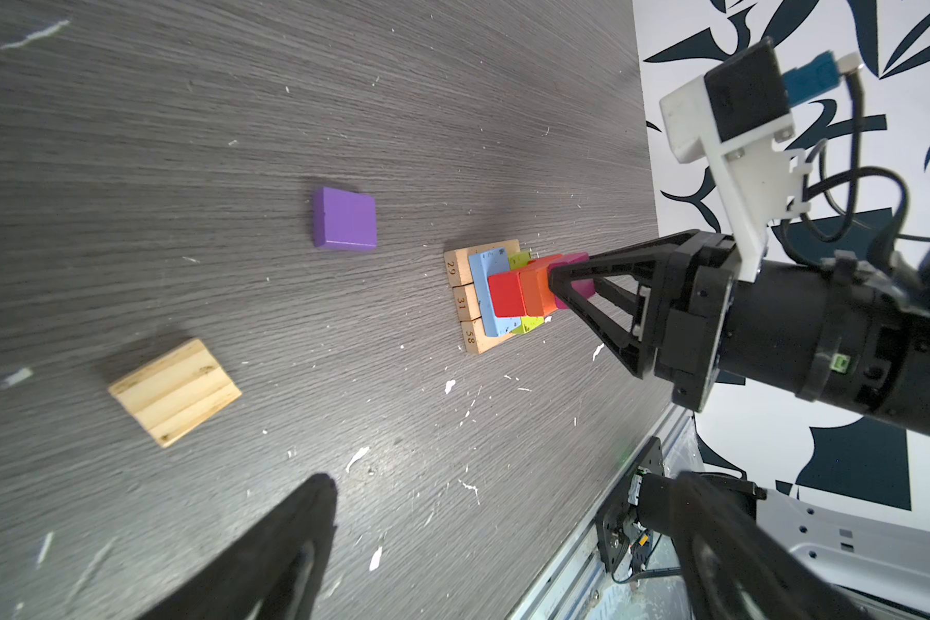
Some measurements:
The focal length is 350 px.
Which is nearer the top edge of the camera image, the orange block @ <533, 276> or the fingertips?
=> The orange block @ <533, 276>
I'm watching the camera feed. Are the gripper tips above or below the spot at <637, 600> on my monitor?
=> Above
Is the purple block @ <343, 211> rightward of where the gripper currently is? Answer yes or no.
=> No
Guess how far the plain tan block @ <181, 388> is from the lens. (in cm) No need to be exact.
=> 14cm
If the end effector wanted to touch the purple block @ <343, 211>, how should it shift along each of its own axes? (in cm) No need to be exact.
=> 8cm to the left / 4cm up / 13cm forward
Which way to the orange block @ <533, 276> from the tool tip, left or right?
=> Right
